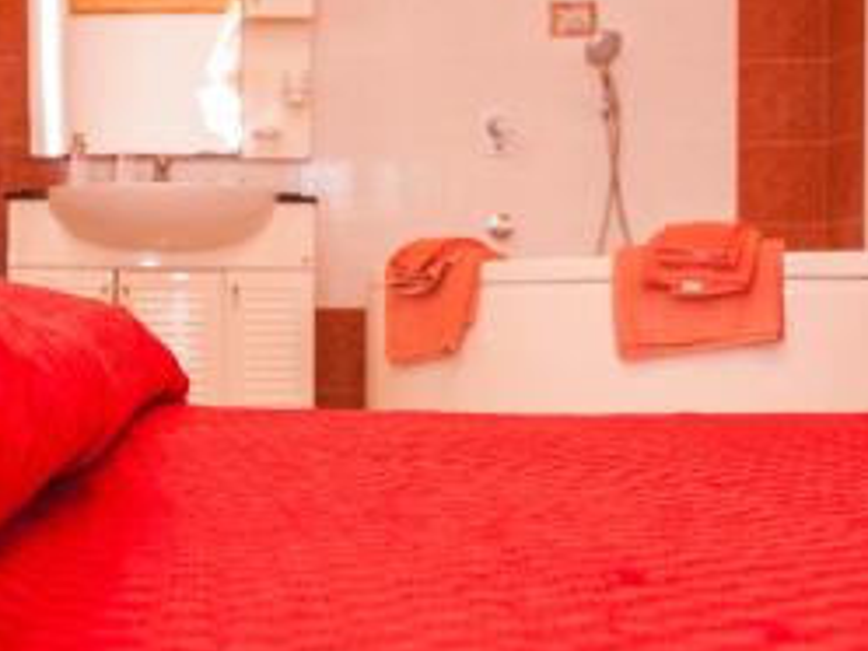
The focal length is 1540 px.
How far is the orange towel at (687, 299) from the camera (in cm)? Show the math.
Opposite edges: (611, 290), (784, 290)
True span ≈ 38.0 cm
Span in pixels = 784 - 611 = 173 px
Depth = focal length * true span / span in pixels = 1540 * 38.0 / 173 = 338.3 cm
